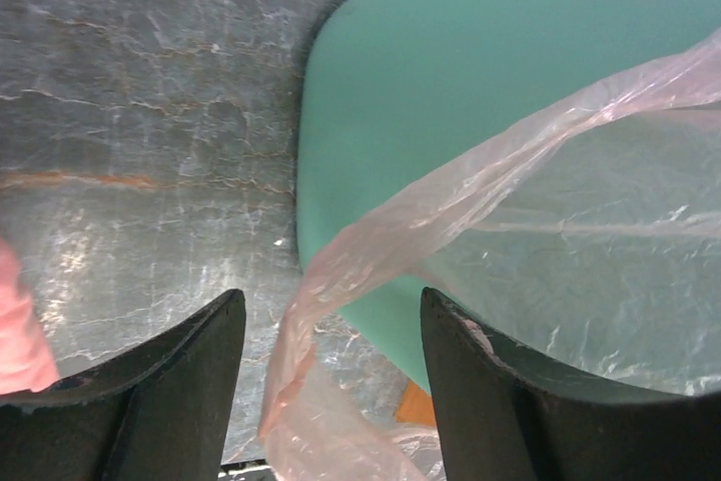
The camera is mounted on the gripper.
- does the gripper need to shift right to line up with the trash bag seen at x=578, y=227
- Yes.
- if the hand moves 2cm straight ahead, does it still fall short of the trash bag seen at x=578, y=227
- No.
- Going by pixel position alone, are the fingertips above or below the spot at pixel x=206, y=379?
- Above.
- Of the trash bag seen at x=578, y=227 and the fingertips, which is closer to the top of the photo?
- The trash bag seen at x=578, y=227.
